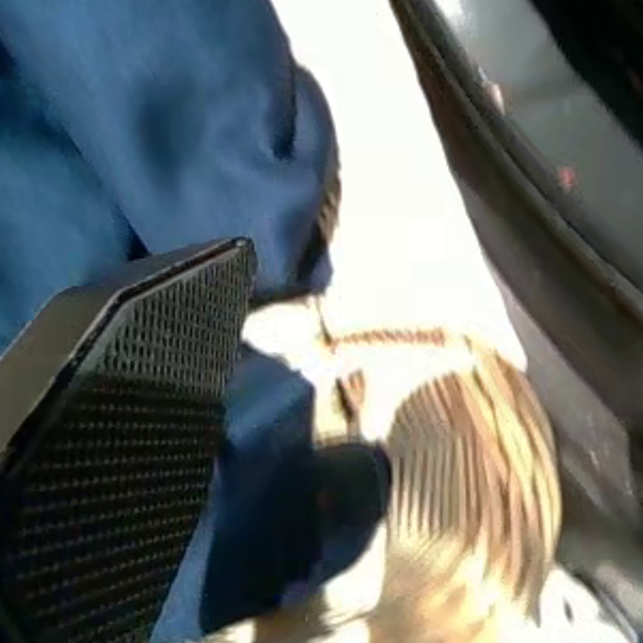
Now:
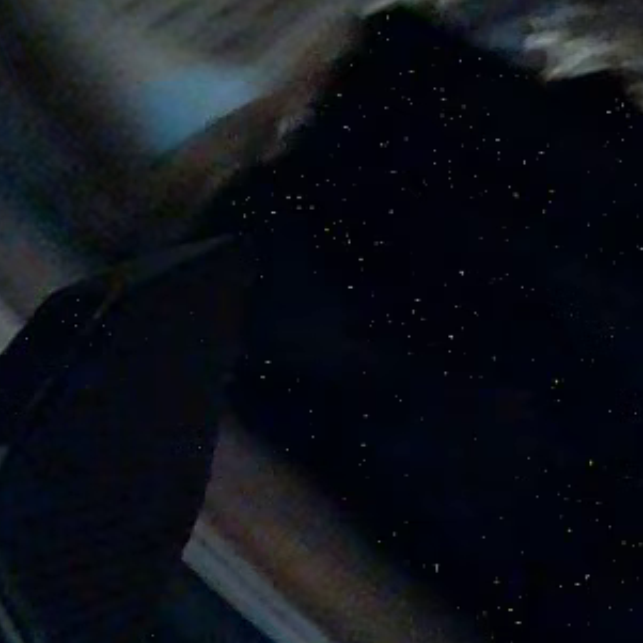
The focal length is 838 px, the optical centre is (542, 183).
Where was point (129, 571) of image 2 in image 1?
on the gripper
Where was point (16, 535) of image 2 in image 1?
on the gripper
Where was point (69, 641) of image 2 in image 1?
on the gripper
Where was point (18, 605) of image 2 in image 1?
on the gripper
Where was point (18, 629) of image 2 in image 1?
on the gripper
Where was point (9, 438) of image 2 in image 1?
on the gripper
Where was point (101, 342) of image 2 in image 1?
on the gripper
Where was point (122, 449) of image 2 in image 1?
on the gripper
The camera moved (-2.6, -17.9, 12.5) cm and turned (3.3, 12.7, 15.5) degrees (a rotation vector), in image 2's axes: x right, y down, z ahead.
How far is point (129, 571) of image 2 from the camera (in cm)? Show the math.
Match in image 1: it moves with the camera, so can't triangulate
Depth ≈ 7.4 cm
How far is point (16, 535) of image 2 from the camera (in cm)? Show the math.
Match in image 1: it moves with the camera, so can't triangulate
Depth ≈ 6.0 cm
